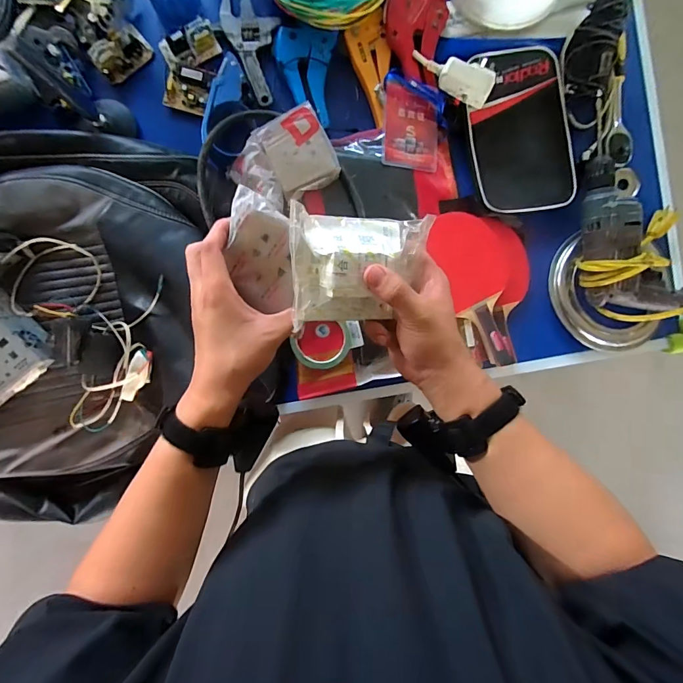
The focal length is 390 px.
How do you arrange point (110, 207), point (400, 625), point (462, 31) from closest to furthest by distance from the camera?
point (400, 625) → point (110, 207) → point (462, 31)

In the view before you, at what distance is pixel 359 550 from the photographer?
0.30m

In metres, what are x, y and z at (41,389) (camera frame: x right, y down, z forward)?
(-0.494, 0.079, 0.648)

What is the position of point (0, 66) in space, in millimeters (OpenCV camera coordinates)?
(-500, -402, 578)

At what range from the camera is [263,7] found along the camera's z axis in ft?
2.20

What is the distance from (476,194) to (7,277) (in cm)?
75.0

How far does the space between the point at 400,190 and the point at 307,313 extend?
400mm

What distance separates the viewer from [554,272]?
68.1cm

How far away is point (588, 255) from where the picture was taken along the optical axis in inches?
25.85

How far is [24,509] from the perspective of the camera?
2.126 feet

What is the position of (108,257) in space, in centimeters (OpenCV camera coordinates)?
(-36.1, -13.0, 61.1)

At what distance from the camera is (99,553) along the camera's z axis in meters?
0.33

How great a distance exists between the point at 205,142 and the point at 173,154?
61 mm

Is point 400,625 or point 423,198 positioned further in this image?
point 423,198

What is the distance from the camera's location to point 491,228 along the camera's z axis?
24.80 inches

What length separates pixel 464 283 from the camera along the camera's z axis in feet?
2.18

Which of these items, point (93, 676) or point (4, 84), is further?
point (4, 84)

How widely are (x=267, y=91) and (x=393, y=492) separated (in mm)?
644

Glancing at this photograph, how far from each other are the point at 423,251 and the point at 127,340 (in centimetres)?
47.7

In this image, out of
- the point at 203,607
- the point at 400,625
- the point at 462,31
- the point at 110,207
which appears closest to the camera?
the point at 400,625

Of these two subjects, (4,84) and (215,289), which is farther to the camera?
(4,84)

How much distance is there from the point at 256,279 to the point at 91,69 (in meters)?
0.60

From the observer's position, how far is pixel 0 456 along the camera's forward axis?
63.3cm
